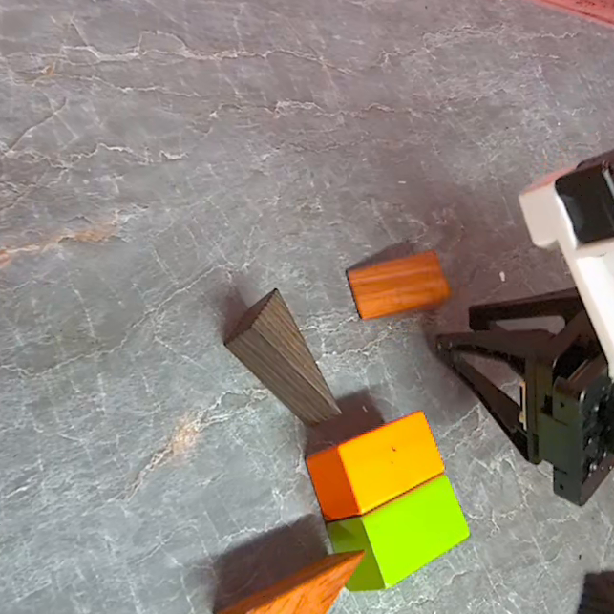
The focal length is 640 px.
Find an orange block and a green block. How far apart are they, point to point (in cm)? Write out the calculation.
Orange block: at (377, 466), depth ≈ 30.5 cm
Green block: at (415, 525), depth ≈ 30.3 cm
Gap in the image plane ≈ 3.1 cm
Depth gap = 30.5 − 30.3 = 0.2 cm
Total distance = √(gap in the image plane² + depth gap²) = √(3.1² + 0.2²) = 3.1 cm
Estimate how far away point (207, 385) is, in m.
0.31
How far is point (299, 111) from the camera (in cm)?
42.2
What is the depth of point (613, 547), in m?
0.41
